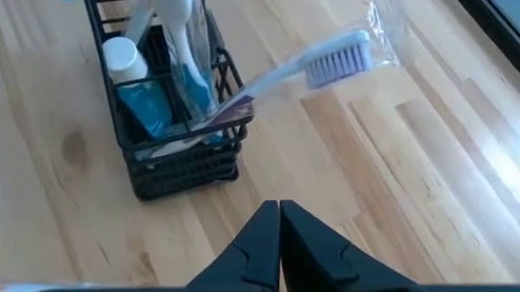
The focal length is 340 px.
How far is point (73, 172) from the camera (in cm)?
25.9
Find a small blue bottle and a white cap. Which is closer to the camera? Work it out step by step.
Small blue bottle: at (142, 96), depth: about 22.0 cm
White cap: at (125, 62), depth: about 18.9 cm
Depths: 18.9 < 22.0
Closer to the camera: white cap
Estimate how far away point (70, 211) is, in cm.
24.8
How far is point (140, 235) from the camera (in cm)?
25.1
